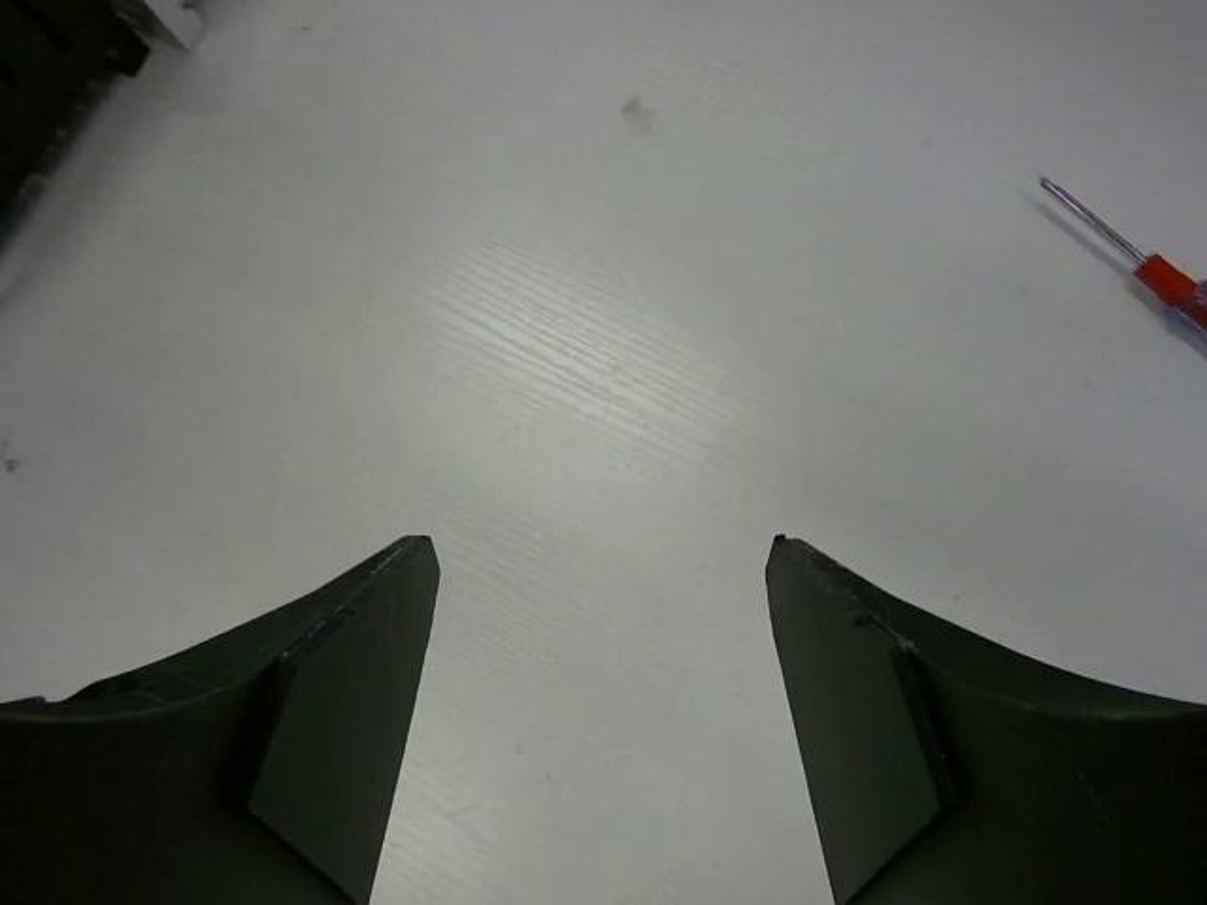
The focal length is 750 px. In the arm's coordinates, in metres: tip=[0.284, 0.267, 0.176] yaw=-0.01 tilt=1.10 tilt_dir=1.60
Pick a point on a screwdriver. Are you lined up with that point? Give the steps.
Screwdriver: at (1183, 293)
Spot straight below the gripper: (643, 595)
Error right in the image ≈ 0.228 m
Error up in the image ≈ 0.118 m
Image right, in the arm's axes = (cos(yaw), sin(yaw)) = (cos(-0.01), sin(-0.01)) = (1.000, -0.010)
Image up, in the arm's axes = (-sin(yaw), cos(yaw)) = (0.010, 1.000)
Move = error right · image right + error up · image up = 0.228 · (1.000, -0.010) + 0.118 · (0.010, 1.000) = (0.229, 0.116) m
Goal = tip + move = (0.284, 0.267) + (0.229, 0.116) = (0.513, 0.383) m
Length of the move = √(0.229² + 0.116²) = 0.257 m
Lined up (within 0.02 m)? 0.257 ≥ 0.02, so no
